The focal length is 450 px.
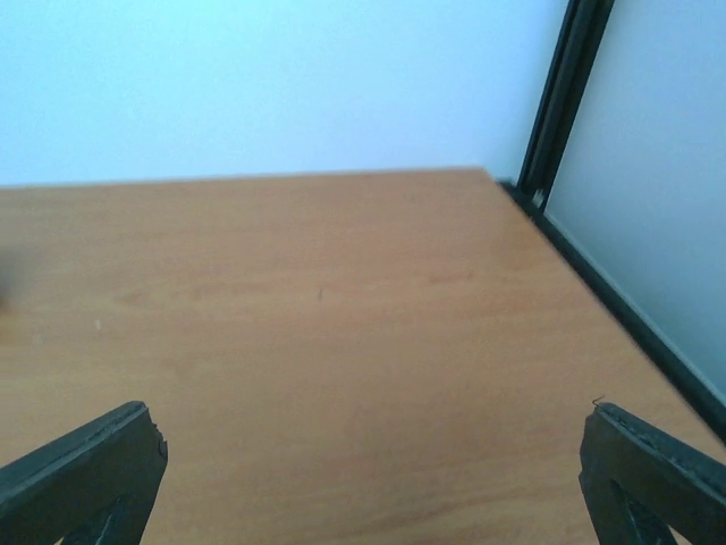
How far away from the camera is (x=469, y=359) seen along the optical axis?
0.285 meters

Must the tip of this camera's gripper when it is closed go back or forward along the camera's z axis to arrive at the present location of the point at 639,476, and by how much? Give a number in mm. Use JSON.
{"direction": "back", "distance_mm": 22}

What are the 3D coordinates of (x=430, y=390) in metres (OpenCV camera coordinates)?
(0.040, 0.070, 0.264)

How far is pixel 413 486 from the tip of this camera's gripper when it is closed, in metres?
0.144

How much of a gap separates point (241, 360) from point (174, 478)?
78 mm

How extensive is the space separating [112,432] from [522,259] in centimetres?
35.1

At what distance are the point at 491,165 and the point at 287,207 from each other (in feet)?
0.813

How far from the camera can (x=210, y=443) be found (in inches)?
9.10

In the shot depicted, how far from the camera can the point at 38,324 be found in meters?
0.293

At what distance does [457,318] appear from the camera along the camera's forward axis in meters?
0.315

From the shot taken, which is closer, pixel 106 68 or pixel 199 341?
pixel 199 341

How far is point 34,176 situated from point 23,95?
81mm

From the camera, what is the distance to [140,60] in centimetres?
39.4

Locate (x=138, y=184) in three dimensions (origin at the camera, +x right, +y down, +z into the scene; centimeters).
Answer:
(-23.2, -9.0, 45.5)

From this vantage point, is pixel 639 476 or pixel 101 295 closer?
pixel 639 476

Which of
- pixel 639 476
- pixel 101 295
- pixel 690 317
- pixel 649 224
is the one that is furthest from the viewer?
pixel 649 224

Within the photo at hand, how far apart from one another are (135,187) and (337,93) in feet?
0.742

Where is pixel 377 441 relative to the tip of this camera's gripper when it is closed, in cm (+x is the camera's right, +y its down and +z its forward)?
(0.6, 5.6, 14.1)

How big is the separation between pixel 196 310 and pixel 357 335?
11.5cm

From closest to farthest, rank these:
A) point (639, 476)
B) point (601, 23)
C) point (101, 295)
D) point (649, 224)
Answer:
point (639, 476) < point (101, 295) < point (649, 224) < point (601, 23)

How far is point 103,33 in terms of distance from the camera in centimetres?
37.7

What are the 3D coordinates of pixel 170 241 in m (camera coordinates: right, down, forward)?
(-0.164, -0.026, 0.377)

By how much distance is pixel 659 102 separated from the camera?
1.177ft

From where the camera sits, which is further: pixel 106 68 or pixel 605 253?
pixel 605 253

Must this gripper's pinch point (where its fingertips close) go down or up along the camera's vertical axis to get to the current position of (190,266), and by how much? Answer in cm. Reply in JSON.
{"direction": "up", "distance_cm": 3.8}

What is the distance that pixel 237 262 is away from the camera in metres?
0.356

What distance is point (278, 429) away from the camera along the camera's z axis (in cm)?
23.9
